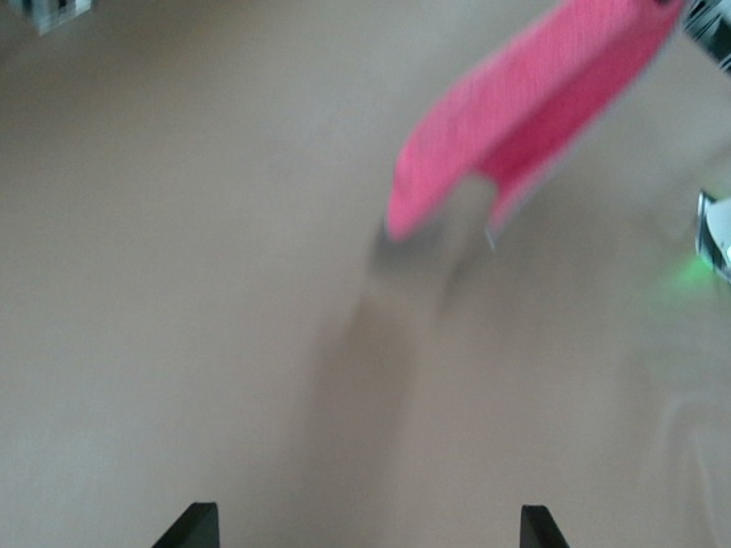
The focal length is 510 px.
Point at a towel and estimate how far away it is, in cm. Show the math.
Position in the image: (512, 115)
Edges: (479, 66), (569, 147)
Size in pixels = sqrt((569 - 479)^2 + (147 - 66)^2) = 121 px
Real size: about 10.3 cm
Depth = focal length * real size / size in pixels = 510 * 10.3 / 121 = 43.4 cm
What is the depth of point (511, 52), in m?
0.40
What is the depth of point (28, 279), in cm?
40.9
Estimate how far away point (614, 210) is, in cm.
84.0
